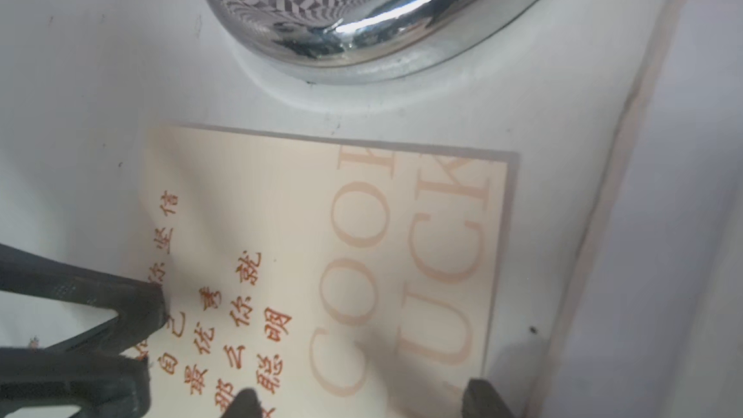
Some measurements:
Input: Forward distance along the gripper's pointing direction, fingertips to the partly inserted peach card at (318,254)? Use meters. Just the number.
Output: 0.043
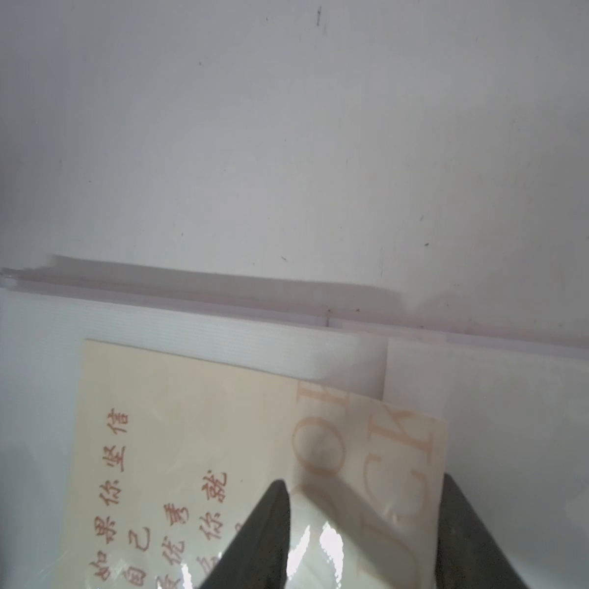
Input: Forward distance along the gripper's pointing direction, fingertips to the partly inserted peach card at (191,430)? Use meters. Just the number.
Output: 0.027
